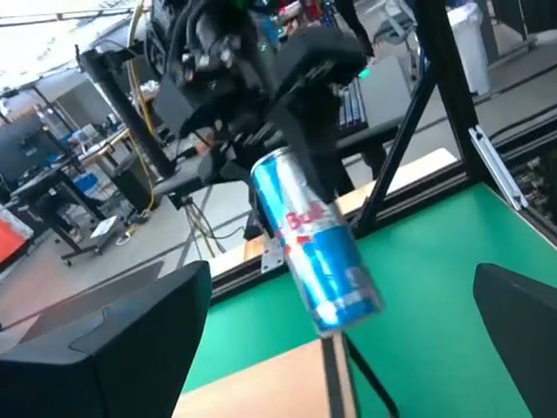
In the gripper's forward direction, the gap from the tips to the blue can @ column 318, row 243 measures 144 mm.
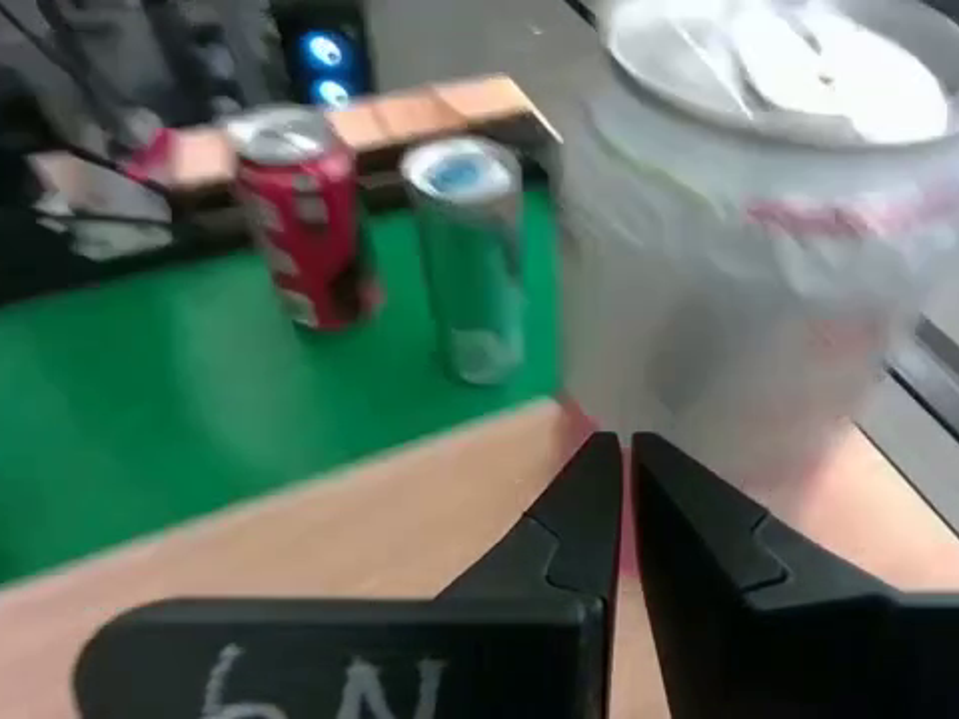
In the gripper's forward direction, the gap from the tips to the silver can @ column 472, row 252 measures 215 mm.
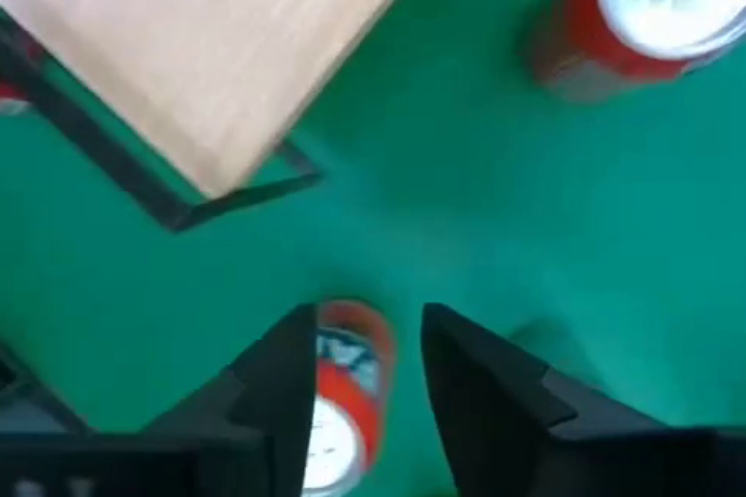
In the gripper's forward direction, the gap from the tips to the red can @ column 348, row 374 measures 101 mm.
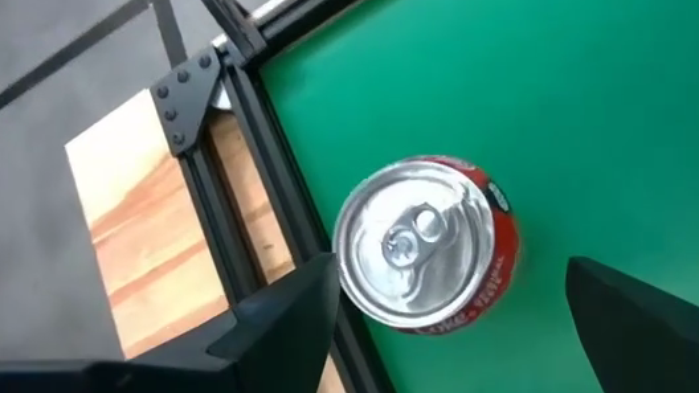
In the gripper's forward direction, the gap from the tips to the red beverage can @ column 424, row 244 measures 25 mm.
